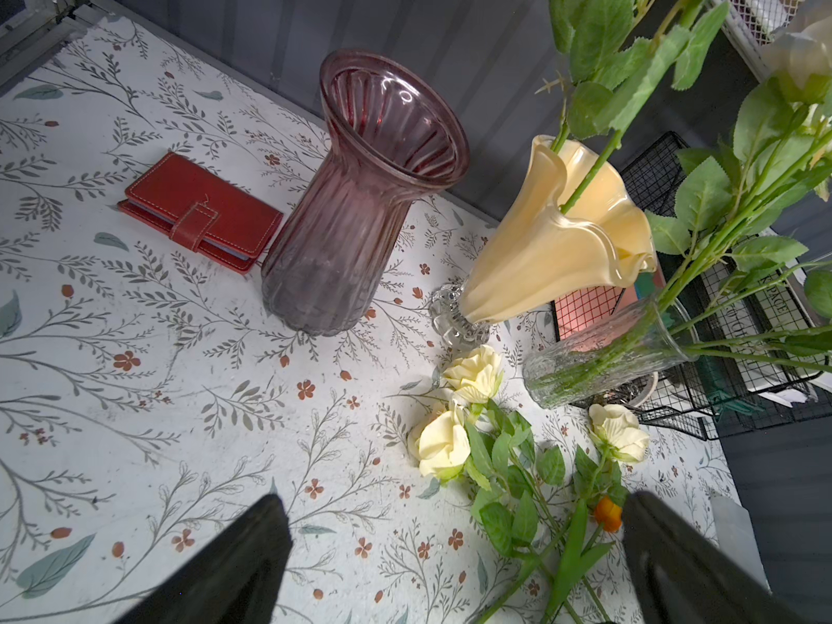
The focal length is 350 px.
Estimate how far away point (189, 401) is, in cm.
26.8
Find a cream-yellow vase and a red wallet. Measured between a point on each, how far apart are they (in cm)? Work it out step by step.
Cream-yellow vase: pixel (548, 254), depth ≈ 29.2 cm
Red wallet: pixel (194, 206), depth ≈ 30.7 cm
Offset across the image ≈ 30.9 cm
Depth offset = 30.7 − 29.2 = 1.5 cm
Straight-line distance = √(offset across the image² + depth offset²) = √(30.9² + 1.5²) = 30.9 cm
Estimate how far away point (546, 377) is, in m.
0.45
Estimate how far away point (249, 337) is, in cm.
31.1
